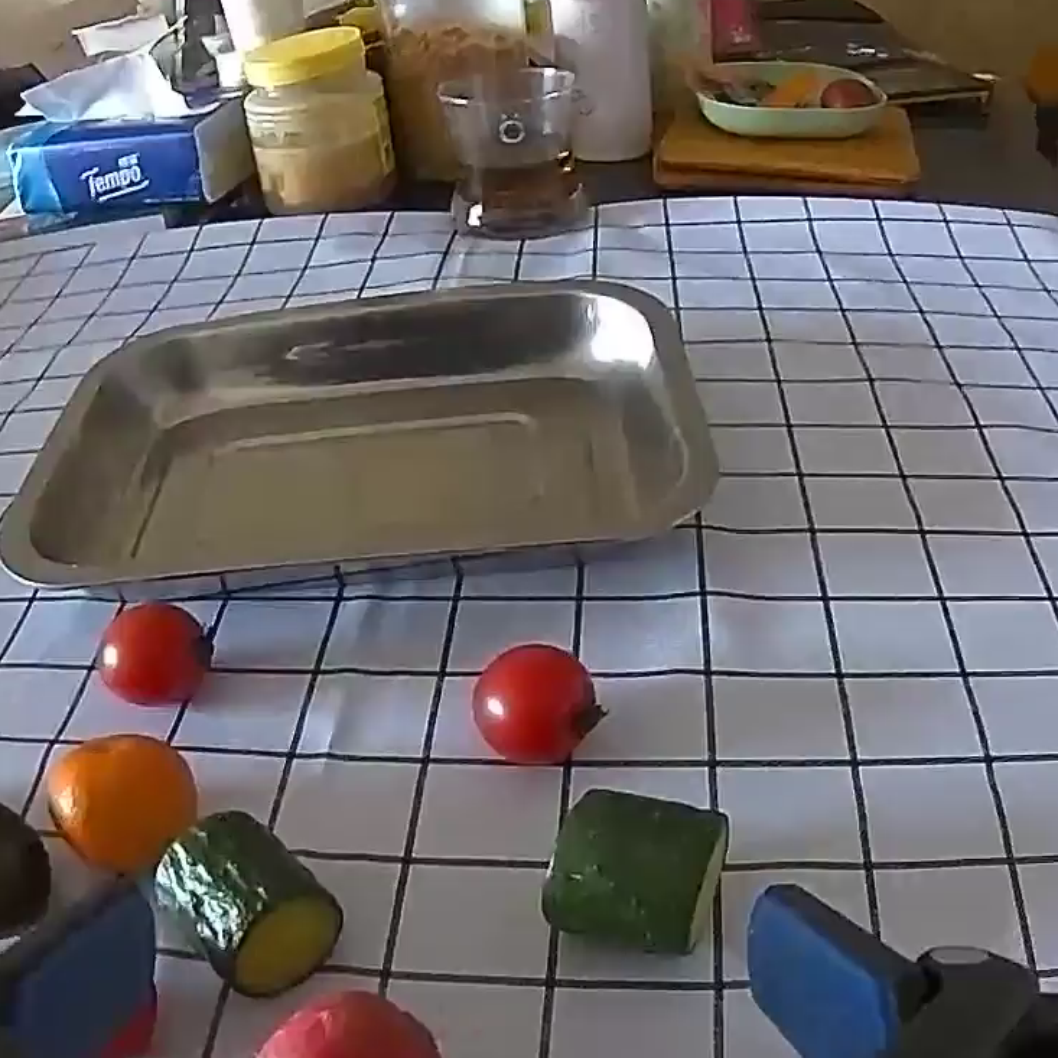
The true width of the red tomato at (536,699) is 3.4 cm.
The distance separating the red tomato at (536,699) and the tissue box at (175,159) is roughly 51.3 cm.
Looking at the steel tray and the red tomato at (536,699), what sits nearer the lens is the red tomato.
